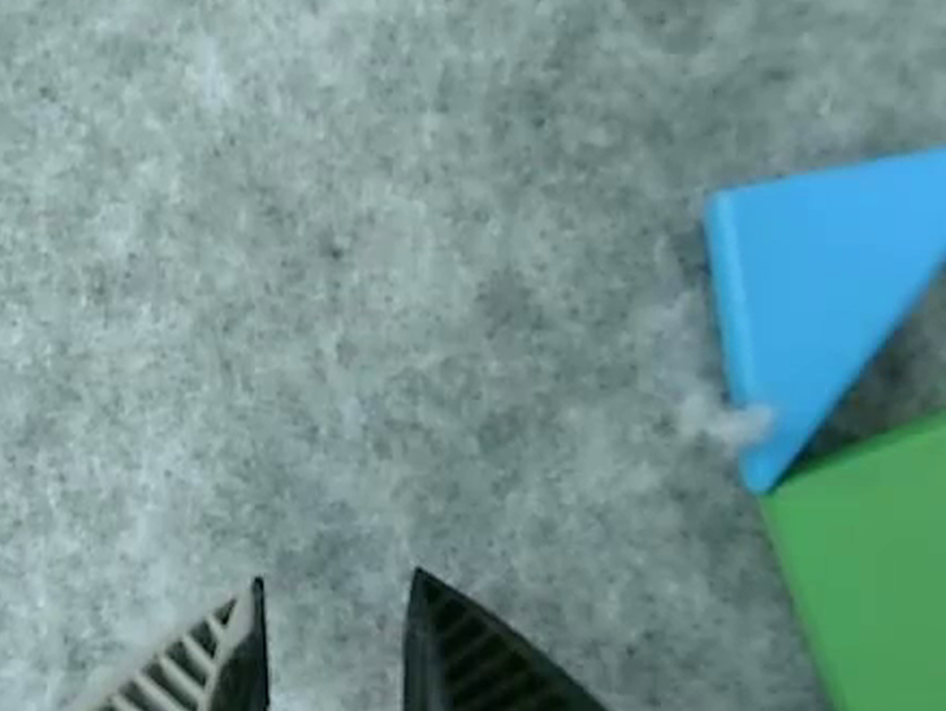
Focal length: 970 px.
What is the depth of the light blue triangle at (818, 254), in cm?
10.6
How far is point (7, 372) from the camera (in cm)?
12.7
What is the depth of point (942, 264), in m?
0.115
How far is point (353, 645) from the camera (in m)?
0.129
